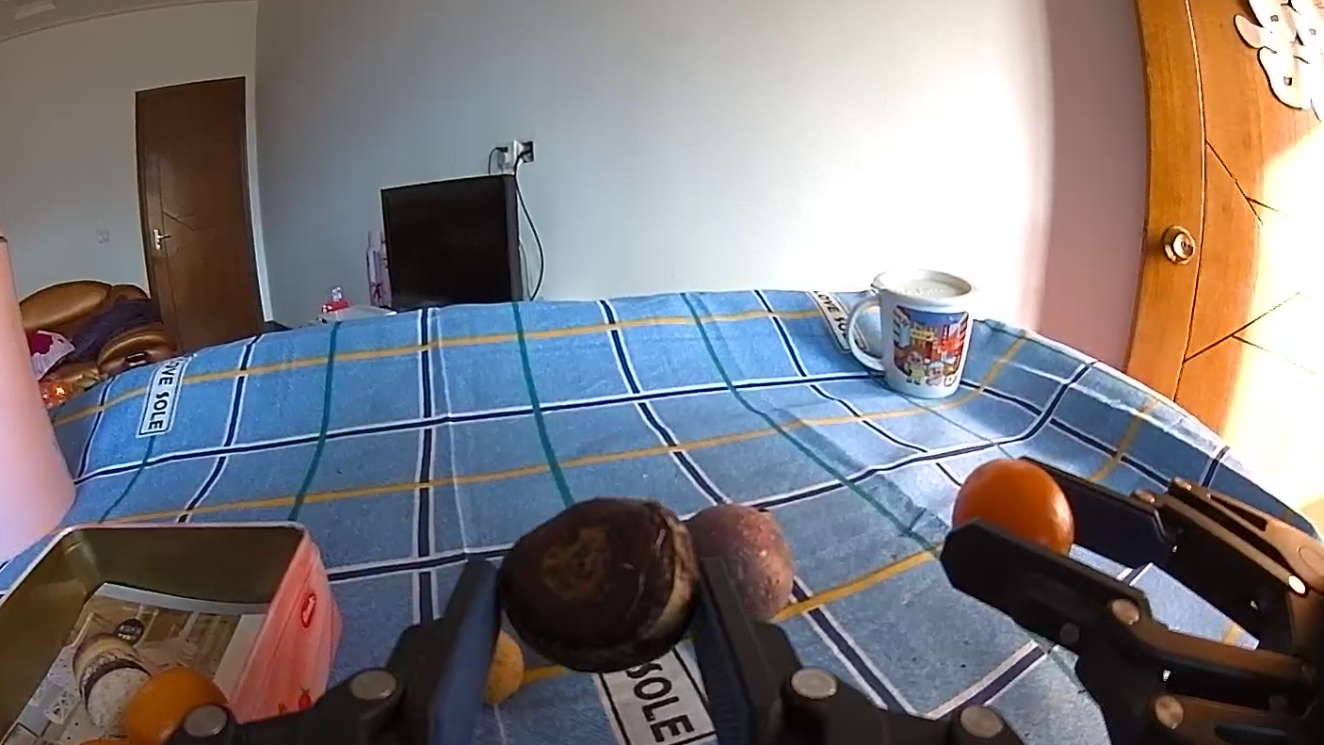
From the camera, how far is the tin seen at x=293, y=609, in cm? Around 17.0 cm.
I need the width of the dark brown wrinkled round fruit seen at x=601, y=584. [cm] I'd put it at 3.9 cm.
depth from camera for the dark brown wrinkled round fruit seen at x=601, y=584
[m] Approximately 0.105 m.
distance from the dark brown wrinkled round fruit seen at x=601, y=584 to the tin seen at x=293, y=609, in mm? The distance is about 127 mm.
